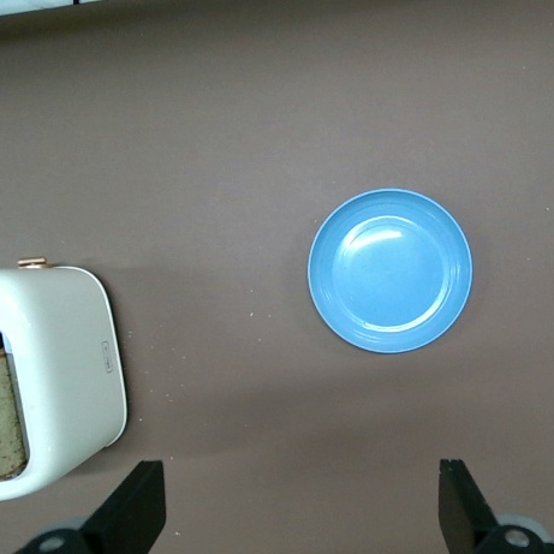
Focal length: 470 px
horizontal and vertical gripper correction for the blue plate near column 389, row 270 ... Right by 3.1 inches / up by 2.1 inches
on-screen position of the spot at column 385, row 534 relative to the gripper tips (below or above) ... Below
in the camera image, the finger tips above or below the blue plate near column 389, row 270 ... Below
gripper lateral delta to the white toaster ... Left by 10.5 inches
